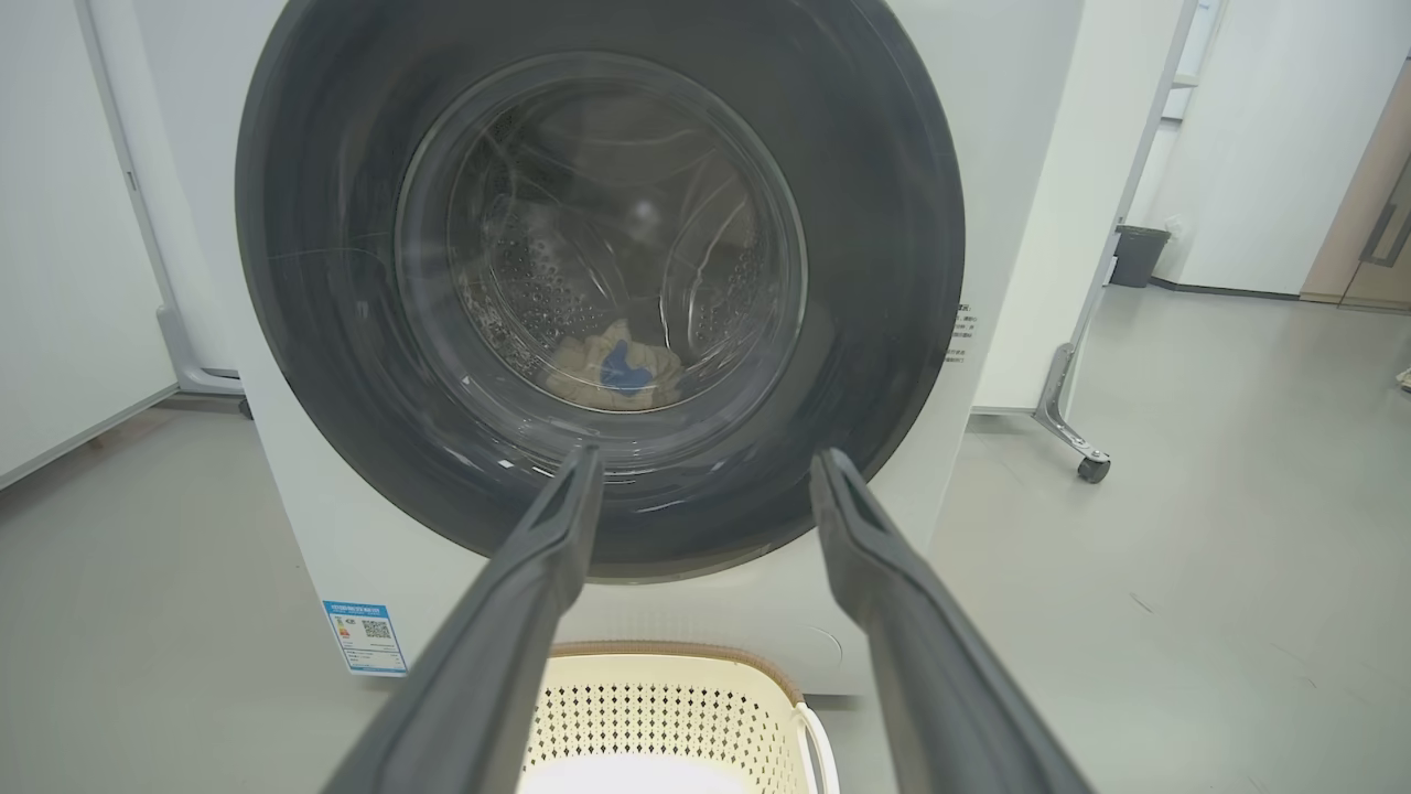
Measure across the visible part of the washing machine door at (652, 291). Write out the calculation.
Real size ≈ 46.2 cm
Edges: (250, 291), (959, 291)
Apparent size = 959 − 250 = 709 px
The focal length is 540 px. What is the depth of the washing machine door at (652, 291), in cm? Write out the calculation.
Distance = focal length × real size ÷ apparent size = 540 × 46.2 ÷ 709 = 35.2 cm
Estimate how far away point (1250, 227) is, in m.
2.96
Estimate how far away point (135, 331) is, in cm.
106.0
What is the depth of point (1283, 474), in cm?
114.1
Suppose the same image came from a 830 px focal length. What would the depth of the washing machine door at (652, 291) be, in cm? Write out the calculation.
Distance = focal length × real size ÷ apparent size = 830 × 46.2 ÷ 709 = 54.1 cm
